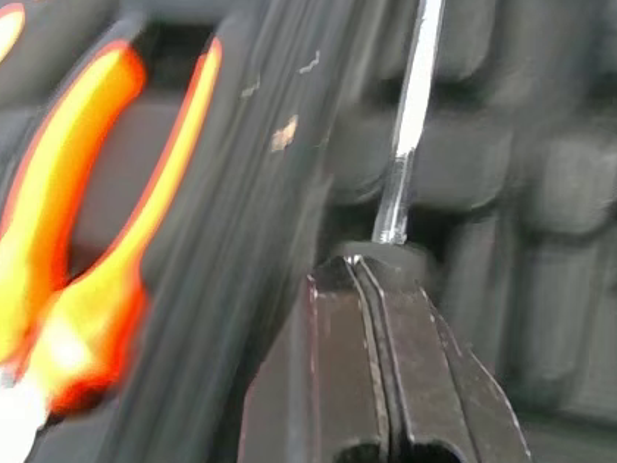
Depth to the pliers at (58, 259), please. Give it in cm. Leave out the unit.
12.6
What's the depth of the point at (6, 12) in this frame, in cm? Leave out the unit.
17.6
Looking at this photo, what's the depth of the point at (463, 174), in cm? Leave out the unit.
11.2
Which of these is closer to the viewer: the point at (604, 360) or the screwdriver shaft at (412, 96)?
point at (604, 360)
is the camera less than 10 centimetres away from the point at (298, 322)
yep
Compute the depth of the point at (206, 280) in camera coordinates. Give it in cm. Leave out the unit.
10.7
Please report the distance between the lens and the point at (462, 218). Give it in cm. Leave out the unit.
11.0
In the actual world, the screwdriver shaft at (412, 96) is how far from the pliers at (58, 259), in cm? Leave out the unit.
8.5
